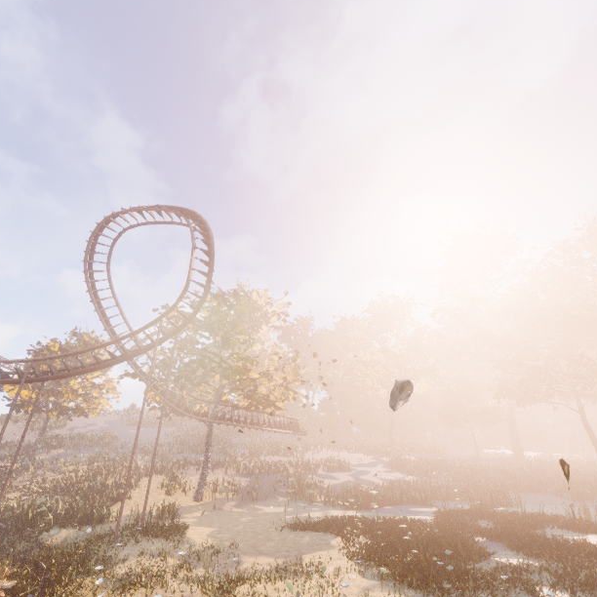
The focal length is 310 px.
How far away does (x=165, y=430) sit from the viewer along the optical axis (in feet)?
198

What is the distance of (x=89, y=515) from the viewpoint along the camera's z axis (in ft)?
65.8

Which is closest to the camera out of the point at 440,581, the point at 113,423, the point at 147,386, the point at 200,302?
the point at 440,581

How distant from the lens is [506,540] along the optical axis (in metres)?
14.7

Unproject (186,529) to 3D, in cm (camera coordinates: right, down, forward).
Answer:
(-636, 1314, 1773)

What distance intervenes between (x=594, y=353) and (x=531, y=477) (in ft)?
91.7

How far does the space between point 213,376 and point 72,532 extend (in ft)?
41.8

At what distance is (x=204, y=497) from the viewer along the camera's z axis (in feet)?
90.9

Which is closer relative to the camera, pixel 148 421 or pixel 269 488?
pixel 269 488

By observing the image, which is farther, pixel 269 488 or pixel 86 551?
pixel 269 488

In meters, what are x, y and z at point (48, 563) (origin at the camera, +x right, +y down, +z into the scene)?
(-9.77, 10.35, 12.16)

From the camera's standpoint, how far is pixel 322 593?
8.66 m

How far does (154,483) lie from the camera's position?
31583 millimetres

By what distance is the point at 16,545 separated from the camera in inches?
653

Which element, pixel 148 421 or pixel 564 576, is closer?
pixel 564 576

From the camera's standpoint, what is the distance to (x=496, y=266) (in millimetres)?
55592

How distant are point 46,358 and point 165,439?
129 ft

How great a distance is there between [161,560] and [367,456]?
38.0m

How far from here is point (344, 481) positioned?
33.9 m

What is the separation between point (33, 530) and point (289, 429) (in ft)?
81.9

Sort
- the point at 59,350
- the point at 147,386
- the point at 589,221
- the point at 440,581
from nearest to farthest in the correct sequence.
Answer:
1. the point at 440,581
2. the point at 147,386
3. the point at 59,350
4. the point at 589,221

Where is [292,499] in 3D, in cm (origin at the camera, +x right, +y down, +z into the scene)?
(-59, 1813, 2806)

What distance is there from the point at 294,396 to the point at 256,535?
45.6 feet
